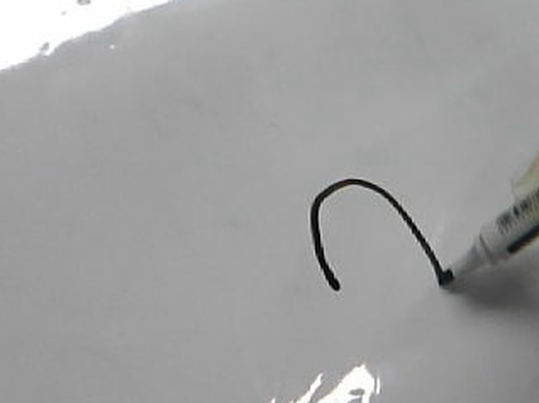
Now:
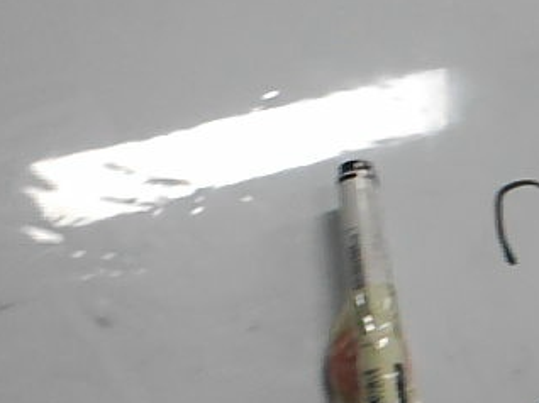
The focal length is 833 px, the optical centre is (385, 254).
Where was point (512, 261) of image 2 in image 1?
[336, 286]
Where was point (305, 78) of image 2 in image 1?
[49, 105]
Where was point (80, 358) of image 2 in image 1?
out of view
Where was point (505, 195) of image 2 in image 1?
[321, 207]
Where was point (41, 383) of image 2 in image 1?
out of view
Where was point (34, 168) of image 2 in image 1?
out of view
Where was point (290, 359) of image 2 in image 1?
out of view
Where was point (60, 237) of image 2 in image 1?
out of view
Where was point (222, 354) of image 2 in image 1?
out of view
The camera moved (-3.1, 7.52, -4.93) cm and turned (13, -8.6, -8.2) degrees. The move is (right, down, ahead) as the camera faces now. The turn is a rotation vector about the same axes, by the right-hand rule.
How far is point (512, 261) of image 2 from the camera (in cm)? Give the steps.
Same point in image 1: (336, 286)
Lens distortion: small
With the camera's turn undone = (336, 286) rotated by (-13, 8.6, 8.2) degrees = (444, 482)
Parallax in y = 482 - 261 = 221 px
Pixels from centre = 482 - 254 = 228 px
Depth = (focal length × move down - pixels from centre × move ahead) / parallax = (833 × 7.52 - 228 × (-4.93)) / 221 = (6264.16 - (-1124.04)) / 221 = 7388.2 / 221 = 33.4 cm
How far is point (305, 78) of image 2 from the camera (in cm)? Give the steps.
Same point in image 1: (49, 105)
Lens distortion: small
With the camera's turn undone = (49, 105) rotated by (-13, 8.6, 8.2) degrees = (202, 263)
Parallax in y = 263 - 78 = 185 px
Pixels from centre = 263 - 254 = 9 px
Depth = (focal length × move down - pixels from centre × move ahead) / parallax = (833 × 7.52 - 9 × (-4.93)) / 185 = (6264.16 - (-44.37)) / 185 = 6308.53 / 185 = 34.1 cm
